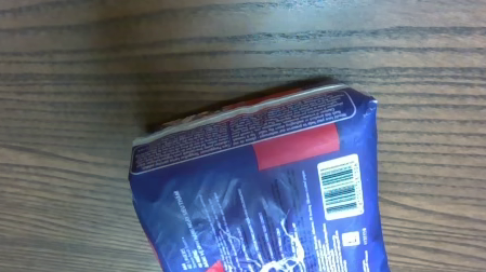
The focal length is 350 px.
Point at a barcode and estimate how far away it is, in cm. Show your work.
Pixel: (339, 171)
Endpoints: (320, 190), (361, 184)
Span in pixels = √((361 - 320)² + (190 - 184)²) = 41 px
Physical span ≈ 1.9 cm
Depth = focal length · physical span / span in pixels = 350 · 1.9 / 41 = 16.2 cm
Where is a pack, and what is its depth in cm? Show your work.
Pixel: (252, 176)
Endpoints: (146, 234), (376, 188)
Span in pixels = √((376 - 146)² + (234 - 188)²) = 235 px
Physical span ≈ 11.4 cm
Depth = focal length · physical span / span in pixels = 350 · 11.4 / 235 = 17.0 cm
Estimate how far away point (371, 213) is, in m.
0.171
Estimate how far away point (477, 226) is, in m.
0.246
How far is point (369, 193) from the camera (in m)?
0.166
